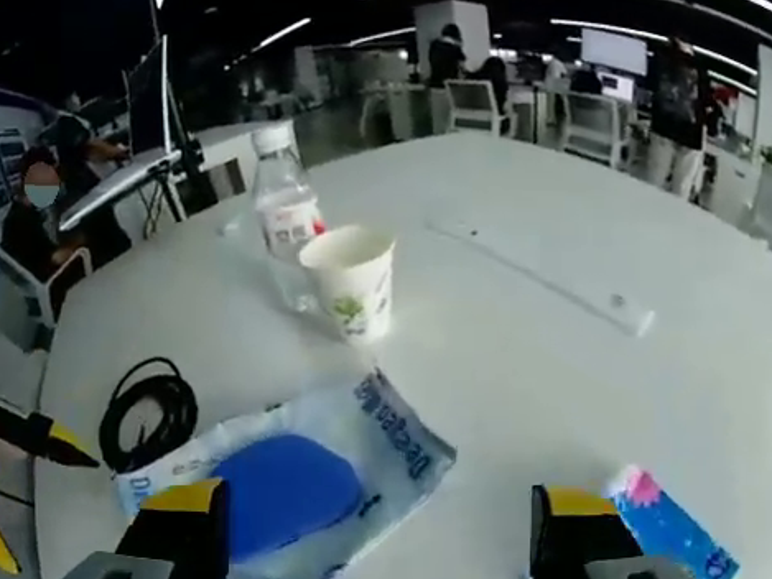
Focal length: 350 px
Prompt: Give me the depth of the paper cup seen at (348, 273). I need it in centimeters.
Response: 24.1 cm.

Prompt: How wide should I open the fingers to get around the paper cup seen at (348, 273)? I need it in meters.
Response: 0.060 m.

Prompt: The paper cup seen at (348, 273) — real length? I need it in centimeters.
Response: 9.2 cm.

